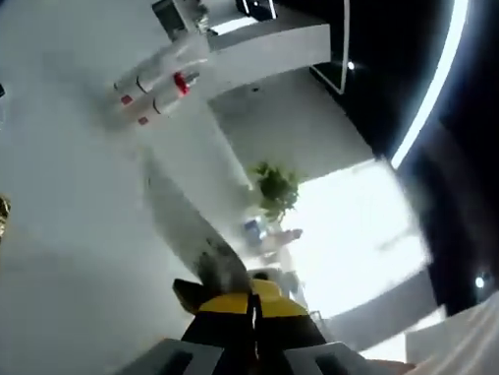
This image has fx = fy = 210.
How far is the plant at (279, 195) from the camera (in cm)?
123.9
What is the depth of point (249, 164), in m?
2.780
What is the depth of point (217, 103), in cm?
325.0
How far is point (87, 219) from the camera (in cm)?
17.3
